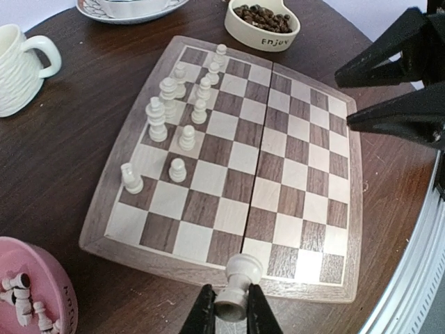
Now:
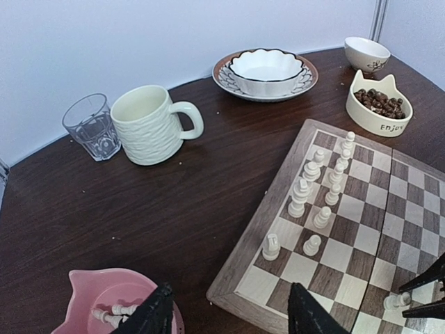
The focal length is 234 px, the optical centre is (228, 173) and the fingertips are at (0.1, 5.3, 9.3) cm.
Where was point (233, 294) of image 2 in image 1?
[104, 238]
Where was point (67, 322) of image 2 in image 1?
out of view
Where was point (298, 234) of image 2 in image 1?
[163, 160]
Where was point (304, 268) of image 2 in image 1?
[174, 196]
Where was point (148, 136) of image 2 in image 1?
[2, 83]
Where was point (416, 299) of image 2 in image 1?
[309, 218]
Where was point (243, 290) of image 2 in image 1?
[113, 232]
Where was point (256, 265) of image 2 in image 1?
[122, 201]
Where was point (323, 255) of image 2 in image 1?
[193, 180]
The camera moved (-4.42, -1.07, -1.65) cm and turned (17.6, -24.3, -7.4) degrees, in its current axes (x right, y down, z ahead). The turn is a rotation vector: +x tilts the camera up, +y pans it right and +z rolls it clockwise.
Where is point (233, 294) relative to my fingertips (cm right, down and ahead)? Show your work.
Same point in image 1: (104, 238)
Lens distortion: too large to triangulate
Estimated depth ≈ 20.4 cm
Right of the camera ≈ 0.4 cm
Down from the camera ≈ 11.5 cm
From the fingertips = (right, down, depth) - fingertips = (0.4, 11.5, 20.4) - (0.1, 5.3, 9.3) = (0.3, 6.2, 11.1) cm
Between the fingers? no
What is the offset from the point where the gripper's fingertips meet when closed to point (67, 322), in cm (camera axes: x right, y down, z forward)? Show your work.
Same point in image 1: out of view, so can't triangulate
Estimated depth ≈ 17.0 cm
Right of the camera ≈ -16.9 cm
Down from the camera ≈ 15.5 cm
From the fingertips = (right, down, depth) - fingertips = (-16.9, 15.5, 17.0) - (0.1, 5.3, 9.3) = (-17.0, 10.2, 7.7) cm
Between the fingers? no
